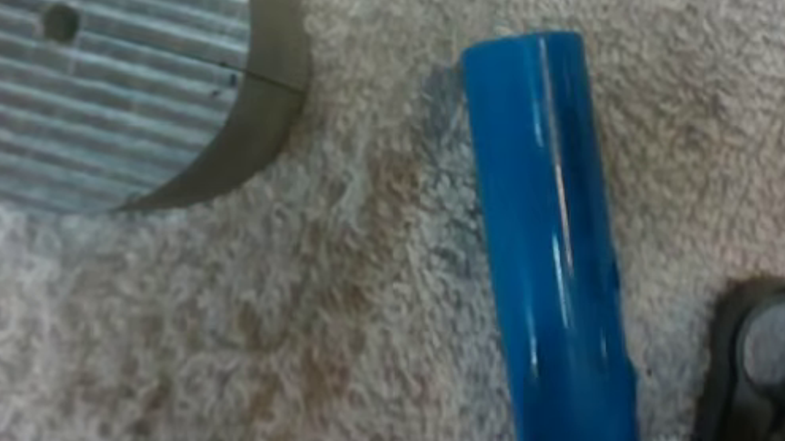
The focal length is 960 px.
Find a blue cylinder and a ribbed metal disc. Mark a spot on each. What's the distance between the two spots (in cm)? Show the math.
Blue cylinder: at (555, 286), depth ≈ 13.5 cm
Ribbed metal disc: at (122, 18), depth ≈ 12.2 cm
Gap in the image plane ≈ 6.5 cm
Depth gap = 13.5 - 12.2 = 1.3 cm
Total distance = sqrt(gap in the image plane^2 + depth gap^2) = sqrt(6.5^2 + 1.3^2) = 6.6 cm
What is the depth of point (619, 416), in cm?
13.7
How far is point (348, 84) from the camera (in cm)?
14.9
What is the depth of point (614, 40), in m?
0.149
